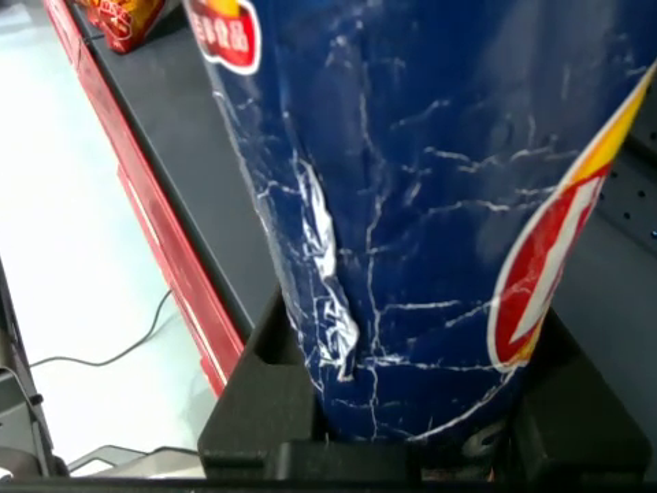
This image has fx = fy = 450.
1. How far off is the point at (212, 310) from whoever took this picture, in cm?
31.9 centimeters.
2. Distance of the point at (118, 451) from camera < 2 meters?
Yes.
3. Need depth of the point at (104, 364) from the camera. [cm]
113.1 centimeters.
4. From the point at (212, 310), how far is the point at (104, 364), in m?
0.966 meters.
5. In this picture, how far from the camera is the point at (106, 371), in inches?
44.2 inches.
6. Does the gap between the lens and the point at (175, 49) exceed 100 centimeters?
No.
